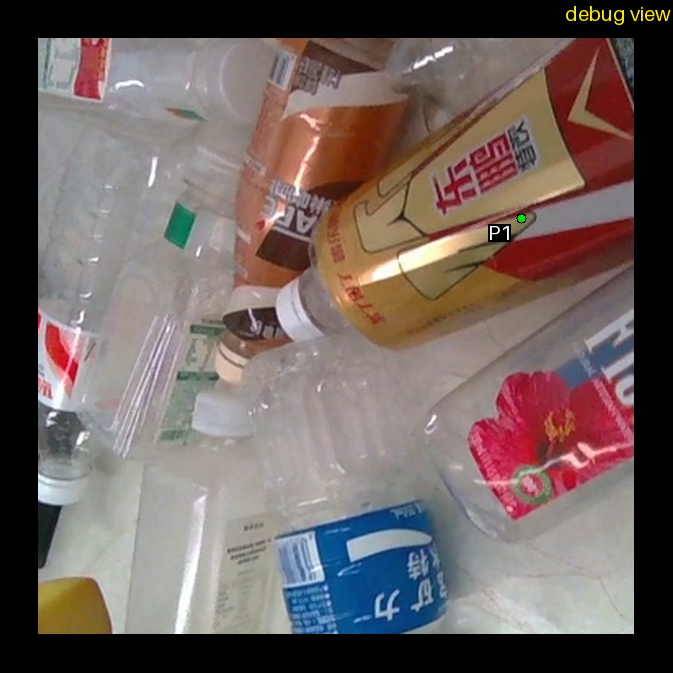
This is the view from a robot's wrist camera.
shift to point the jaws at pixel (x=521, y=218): right 2.9 cm / up 2.8 cm
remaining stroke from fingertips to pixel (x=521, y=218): 12.5 cm
